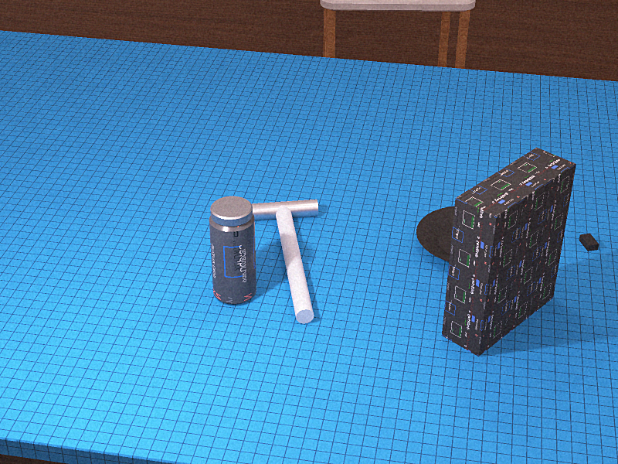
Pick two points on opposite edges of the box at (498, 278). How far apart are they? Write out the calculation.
Real span ≈ 25.8 cm
Edges: (486, 349), (519, 157)
Span in pixels = sqrt((519 - 486)^2 + (349 - 157)^2) = 195 px
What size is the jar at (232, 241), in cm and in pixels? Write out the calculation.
Real span ≈ 15.4 cm
Edges: (231, 196), (234, 304)
Span in pixels = sqrt((234 - 231)^2 + (304 - 196)^2) = 108 px
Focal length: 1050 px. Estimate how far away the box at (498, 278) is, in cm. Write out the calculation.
Distance from the camera = focal length * real span / span in pixels = 1050 * 25.8 / 195 = 138.9 cm
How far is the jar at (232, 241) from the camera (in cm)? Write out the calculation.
Distance from the camera = focal length * real span / span in pixels = 1050 * 15.4 / 108 = 149.7 cm
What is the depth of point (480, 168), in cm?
179.4
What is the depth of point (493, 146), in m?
1.858
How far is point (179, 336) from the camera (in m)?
1.425
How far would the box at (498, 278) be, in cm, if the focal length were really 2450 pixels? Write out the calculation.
Distance from the camera = focal length * real span / span in pixels = 2450 * 25.8 / 195 = 324.2 cm
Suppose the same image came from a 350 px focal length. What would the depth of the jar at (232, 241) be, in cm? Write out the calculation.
Distance from the camera = focal length * real span / span in pixels = 350 * 15.4 / 108 = 49.9 cm
